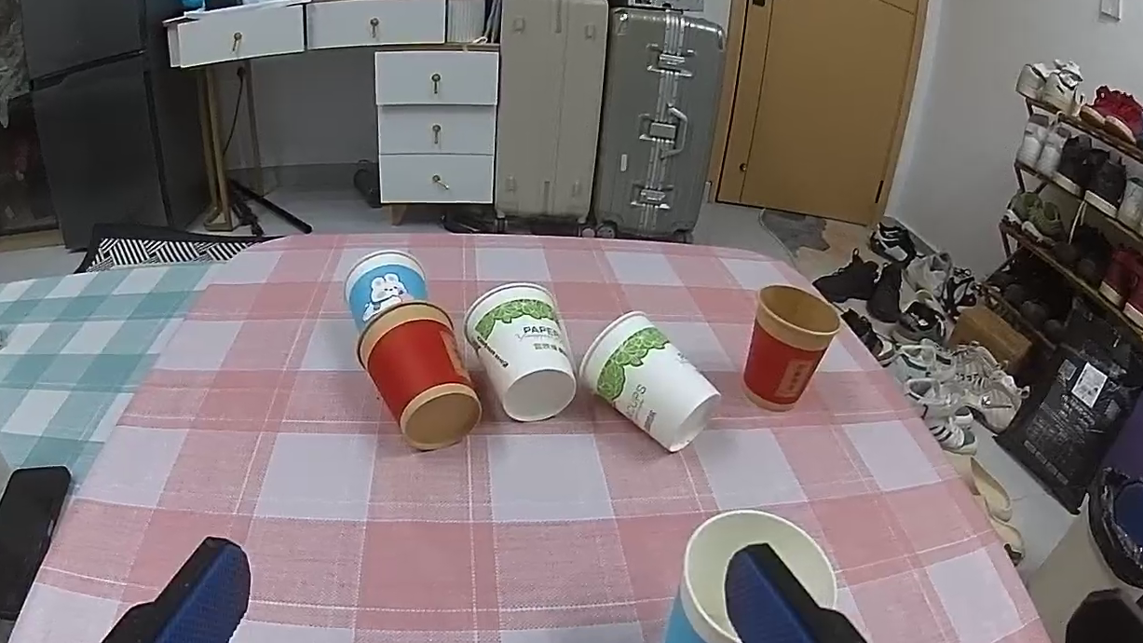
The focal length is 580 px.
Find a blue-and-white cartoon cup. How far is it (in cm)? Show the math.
Pixel: (385, 279)
Opposite edges: (347, 300), (420, 266)
Size in pixels = √((420 - 347)² + (300 - 266)²) = 81 px
True size ≈ 6.6 cm
Distance from the camera = focal length · true size / size in pixels = 580 · 6.6 / 81 = 47.3 cm
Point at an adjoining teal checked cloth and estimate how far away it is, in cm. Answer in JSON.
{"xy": [84, 337], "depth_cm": 63.2}
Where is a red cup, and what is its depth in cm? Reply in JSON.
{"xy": [798, 334], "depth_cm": 38.0}
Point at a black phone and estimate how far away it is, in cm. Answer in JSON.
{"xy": [17, 543], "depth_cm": 36.6}
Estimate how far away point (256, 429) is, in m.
0.394
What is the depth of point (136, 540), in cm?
30.7
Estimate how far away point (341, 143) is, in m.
2.007
